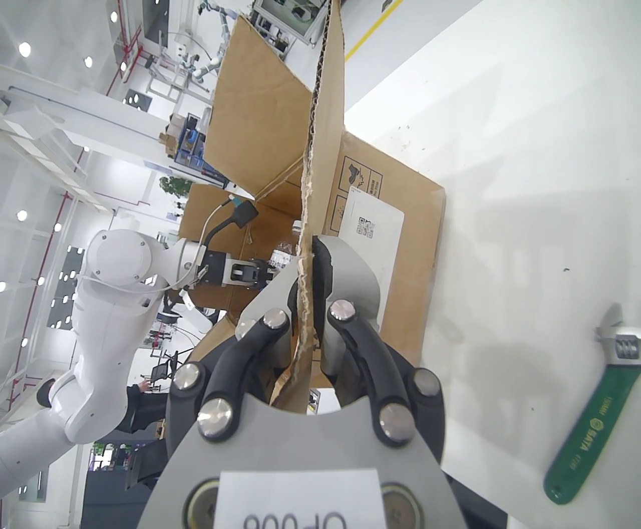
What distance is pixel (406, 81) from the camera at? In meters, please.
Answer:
~0.403 m
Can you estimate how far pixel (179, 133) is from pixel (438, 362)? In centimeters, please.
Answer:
~575.8 cm
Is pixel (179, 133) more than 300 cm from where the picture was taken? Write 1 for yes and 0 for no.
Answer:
1
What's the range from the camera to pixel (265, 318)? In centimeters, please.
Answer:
~8.4 cm
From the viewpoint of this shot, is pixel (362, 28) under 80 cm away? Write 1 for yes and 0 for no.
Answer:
0
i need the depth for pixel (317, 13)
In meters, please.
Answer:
~2.754 m
